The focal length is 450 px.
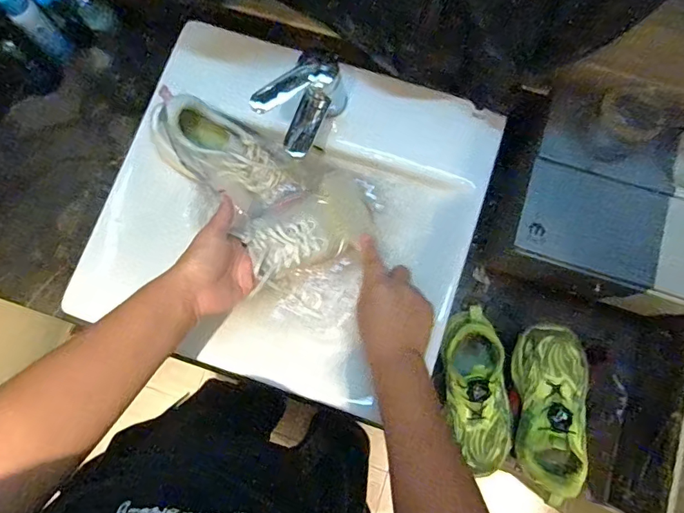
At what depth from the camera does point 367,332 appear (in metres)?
0.486

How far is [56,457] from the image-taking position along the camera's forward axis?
0.324m

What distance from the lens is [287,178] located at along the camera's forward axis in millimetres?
601

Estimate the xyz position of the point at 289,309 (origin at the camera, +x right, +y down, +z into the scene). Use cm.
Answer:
(-6.8, 6.8, 57.2)

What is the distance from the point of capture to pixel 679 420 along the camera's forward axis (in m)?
0.535

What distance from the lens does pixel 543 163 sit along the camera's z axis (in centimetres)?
55.0

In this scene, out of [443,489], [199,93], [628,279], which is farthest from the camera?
[199,93]

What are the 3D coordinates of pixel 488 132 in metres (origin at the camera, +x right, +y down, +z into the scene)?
(0.191, -0.161, 0.581)

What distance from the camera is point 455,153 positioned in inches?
22.81

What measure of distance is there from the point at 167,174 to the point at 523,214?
461 millimetres

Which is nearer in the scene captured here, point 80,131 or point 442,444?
point 442,444

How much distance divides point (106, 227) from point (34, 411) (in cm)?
28.5

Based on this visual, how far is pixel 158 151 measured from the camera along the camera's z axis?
0.584 m

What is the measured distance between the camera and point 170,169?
1.959ft

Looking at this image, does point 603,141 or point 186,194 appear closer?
point 603,141

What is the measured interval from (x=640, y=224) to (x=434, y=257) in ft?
0.814

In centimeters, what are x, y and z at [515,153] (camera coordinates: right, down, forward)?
(24.4, -14.6, 62.9)

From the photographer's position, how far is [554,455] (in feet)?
1.909

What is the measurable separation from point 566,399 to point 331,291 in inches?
12.67

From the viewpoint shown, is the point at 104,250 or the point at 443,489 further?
the point at 104,250

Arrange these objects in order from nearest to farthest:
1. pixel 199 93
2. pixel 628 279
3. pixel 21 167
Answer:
pixel 628 279
pixel 199 93
pixel 21 167

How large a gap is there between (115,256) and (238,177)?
0.188 metres

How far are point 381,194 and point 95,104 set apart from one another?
490 millimetres
